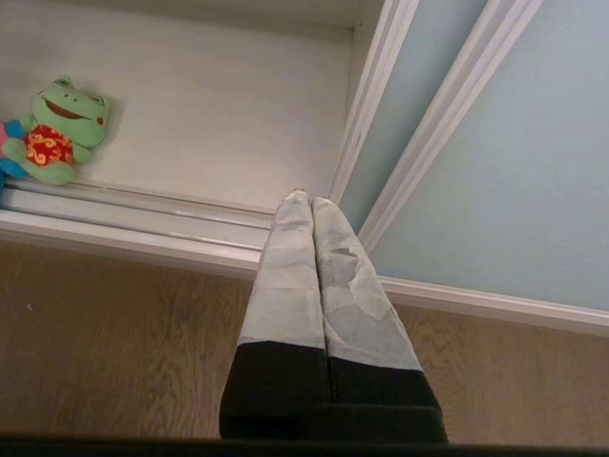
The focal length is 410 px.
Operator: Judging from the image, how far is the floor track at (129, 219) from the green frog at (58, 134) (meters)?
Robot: About 0.192 m
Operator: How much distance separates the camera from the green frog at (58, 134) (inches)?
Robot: About 26.6 in
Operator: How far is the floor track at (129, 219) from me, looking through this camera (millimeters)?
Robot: About 716 mm
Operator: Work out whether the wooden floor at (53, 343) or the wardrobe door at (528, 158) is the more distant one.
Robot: The wooden floor
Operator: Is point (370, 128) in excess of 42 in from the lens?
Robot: No
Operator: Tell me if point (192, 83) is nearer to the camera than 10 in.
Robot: No
